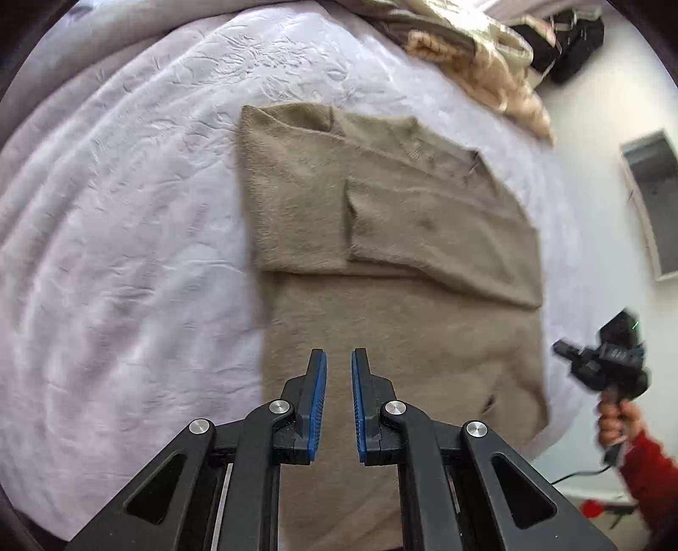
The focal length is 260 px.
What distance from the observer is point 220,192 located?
17.4cm

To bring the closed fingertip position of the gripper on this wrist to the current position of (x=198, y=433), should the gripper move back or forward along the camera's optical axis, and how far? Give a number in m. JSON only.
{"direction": "back", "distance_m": 0.071}

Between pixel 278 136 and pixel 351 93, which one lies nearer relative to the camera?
pixel 278 136

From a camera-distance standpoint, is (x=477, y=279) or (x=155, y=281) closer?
(x=155, y=281)

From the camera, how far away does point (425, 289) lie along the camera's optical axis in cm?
22.2

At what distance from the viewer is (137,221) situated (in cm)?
14.3

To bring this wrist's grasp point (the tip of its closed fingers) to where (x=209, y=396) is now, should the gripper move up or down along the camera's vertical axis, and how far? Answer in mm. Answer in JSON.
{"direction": "down", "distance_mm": 36}

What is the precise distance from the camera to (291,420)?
0.235 ft

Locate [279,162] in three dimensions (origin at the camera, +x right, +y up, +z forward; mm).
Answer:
(-49, 101, 191)

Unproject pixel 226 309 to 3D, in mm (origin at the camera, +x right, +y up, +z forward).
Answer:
(-76, -15, 163)

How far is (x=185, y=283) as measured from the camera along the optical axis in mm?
154

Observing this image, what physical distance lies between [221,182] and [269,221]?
0.05m

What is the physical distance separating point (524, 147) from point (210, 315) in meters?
0.69

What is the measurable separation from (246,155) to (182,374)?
170 mm

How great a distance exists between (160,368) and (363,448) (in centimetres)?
14.1

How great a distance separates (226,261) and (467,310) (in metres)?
0.22

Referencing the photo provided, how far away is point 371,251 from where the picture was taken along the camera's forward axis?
0.20 meters

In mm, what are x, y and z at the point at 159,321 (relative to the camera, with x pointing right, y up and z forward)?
(-119, -22, 142)

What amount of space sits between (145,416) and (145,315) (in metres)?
0.07

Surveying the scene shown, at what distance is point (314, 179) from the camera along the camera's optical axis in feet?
0.66

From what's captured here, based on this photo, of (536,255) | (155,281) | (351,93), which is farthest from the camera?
(536,255)

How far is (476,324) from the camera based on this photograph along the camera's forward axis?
23.7cm

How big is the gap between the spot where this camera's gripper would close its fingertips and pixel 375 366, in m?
0.07

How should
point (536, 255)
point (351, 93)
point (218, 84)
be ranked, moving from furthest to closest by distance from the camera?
point (536, 255), point (351, 93), point (218, 84)

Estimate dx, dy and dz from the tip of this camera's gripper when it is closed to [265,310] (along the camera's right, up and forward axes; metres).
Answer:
(-0.051, 0.019, 0.044)

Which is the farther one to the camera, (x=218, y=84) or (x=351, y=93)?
(x=351, y=93)

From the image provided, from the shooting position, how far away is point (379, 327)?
19.9cm
